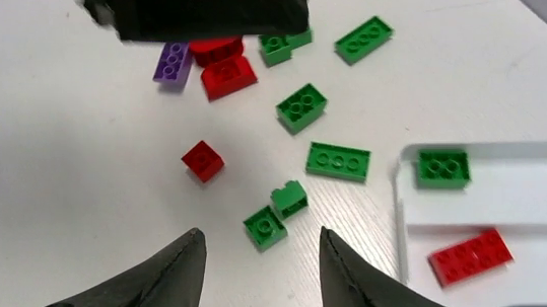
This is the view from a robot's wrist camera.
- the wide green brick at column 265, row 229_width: 33 millimetres
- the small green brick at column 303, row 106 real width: 38 millimetres
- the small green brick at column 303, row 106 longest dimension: 54 millimetres
